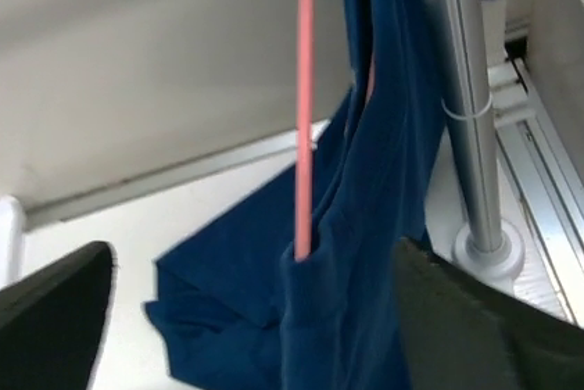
How far does the hand have to reach forward to get level with the cloth at (254, 310)? -> Roughly 15.6 cm.
